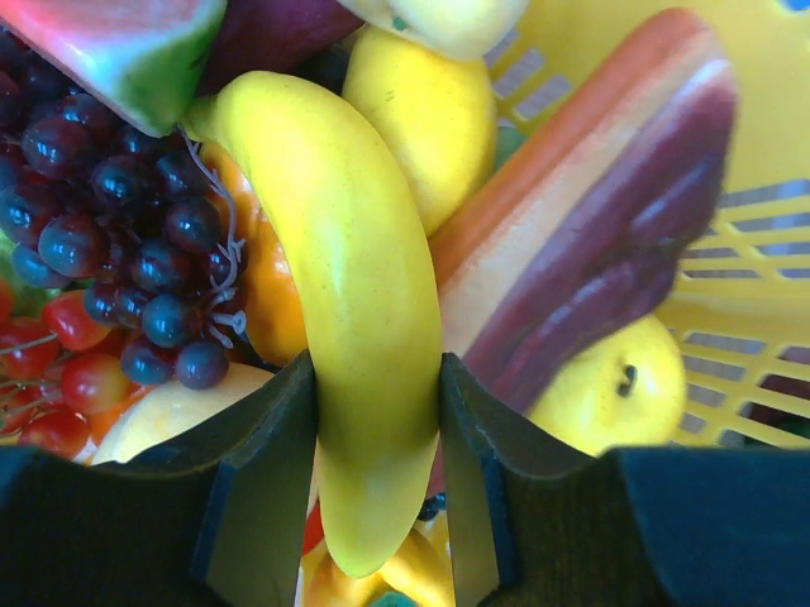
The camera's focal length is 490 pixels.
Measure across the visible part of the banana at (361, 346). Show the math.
Actual size ≈ 12.9 cm
Edge pixels: (266, 72), (418, 510)
Size in pixels = sqrt((418 - 266)^2 + (510 - 72)^2) = 464 px
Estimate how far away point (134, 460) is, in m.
0.07
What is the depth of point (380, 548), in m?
0.14
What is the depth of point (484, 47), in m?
0.14
